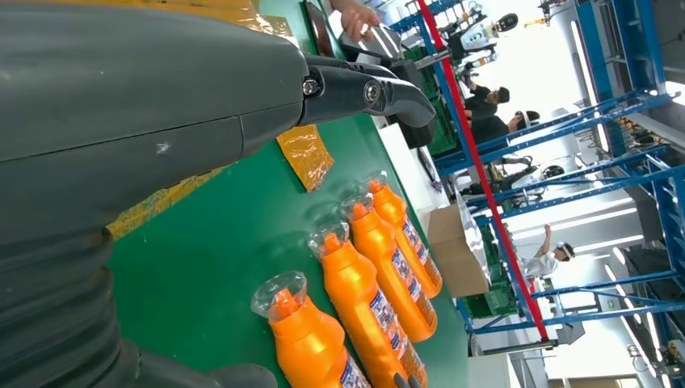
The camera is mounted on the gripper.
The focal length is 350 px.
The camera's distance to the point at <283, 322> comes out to 0.38 meters.
